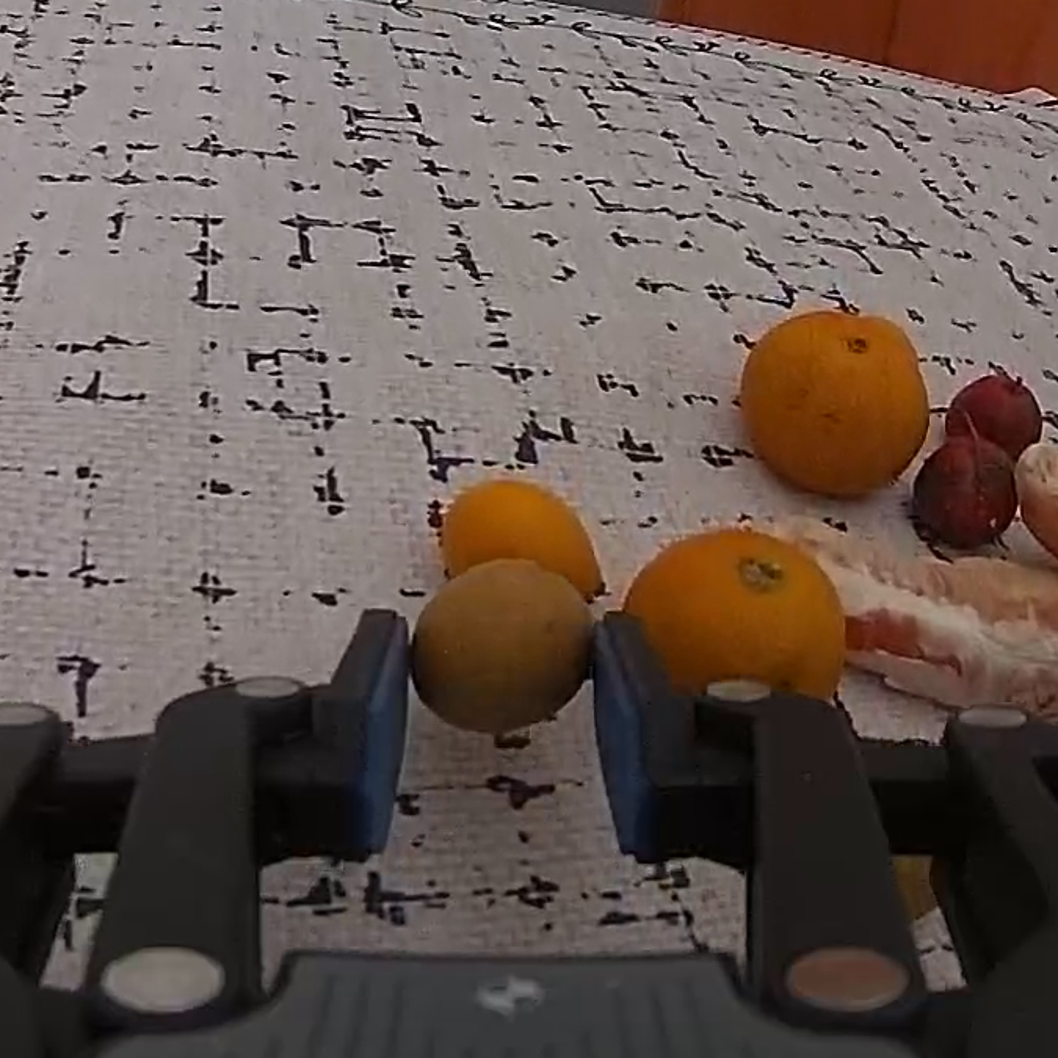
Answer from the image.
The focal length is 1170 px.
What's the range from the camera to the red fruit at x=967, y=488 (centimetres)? 24.5cm, roughly.
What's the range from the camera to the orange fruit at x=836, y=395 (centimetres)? 24.1cm, roughly.
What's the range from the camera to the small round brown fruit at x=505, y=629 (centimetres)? 14.1cm, roughly.
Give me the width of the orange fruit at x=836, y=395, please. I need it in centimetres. Looks like 4.2cm.
